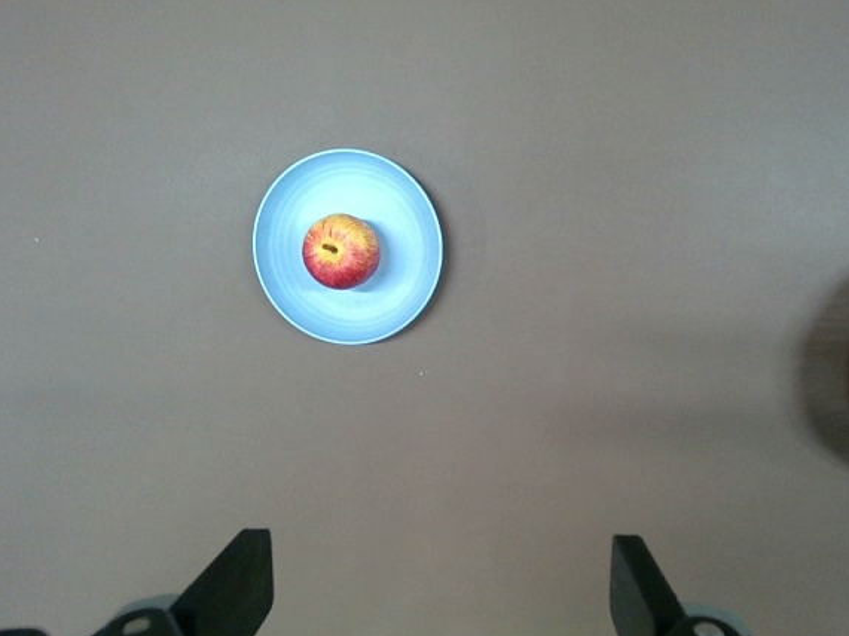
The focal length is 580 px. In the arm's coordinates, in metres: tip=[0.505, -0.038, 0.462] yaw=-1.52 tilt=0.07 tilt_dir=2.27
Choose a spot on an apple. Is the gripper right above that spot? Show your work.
Apple: pixel (341, 245)
Going straight down, the gripper lands at: (494, 350)
Gap right in the picture ≈ -0.142 m
Gap up in the picture ≈ 0.113 m
Picture right, in the arm's axes = (cos(yaw), sin(yaw)) = (cos(-1.52), sin(-1.52)) = (0.051, -0.999)
Picture up, in the arm's axes = (-sin(yaw), cos(yaw)) = (0.999, 0.051)
Move = gap right · picture right + gap up · picture up = -0.142 · (0.051, -0.999) + 0.113 · (0.999, 0.051) = (0.106, 0.148) m
New position = tip + move = (0.505, -0.038) + (0.106, 0.148) = (0.611, 0.110) m
Length of the move = √(0.106² + 0.148²) = 0.182 m
Lined up (within 0.02 m)? 0.182 ≥ 0.02, so no
